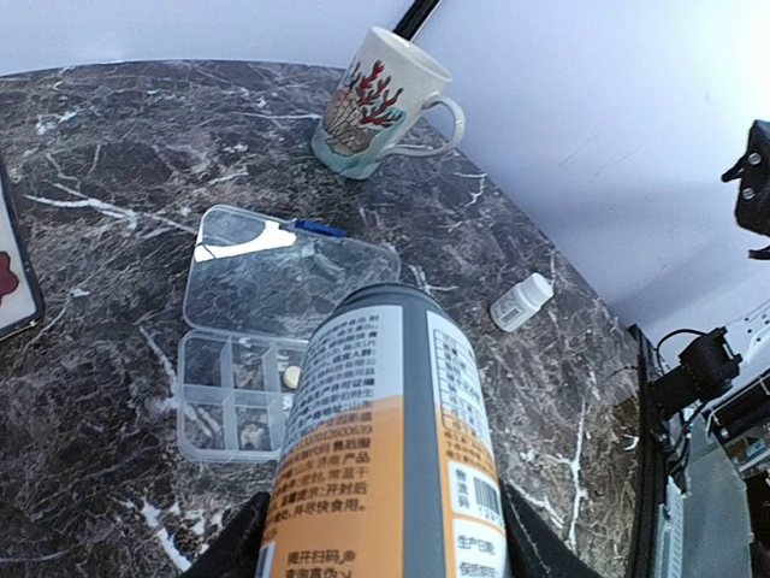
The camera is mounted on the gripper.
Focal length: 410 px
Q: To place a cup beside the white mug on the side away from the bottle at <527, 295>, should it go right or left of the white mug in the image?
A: Left.
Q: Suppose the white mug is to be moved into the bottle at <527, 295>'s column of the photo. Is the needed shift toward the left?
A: No.
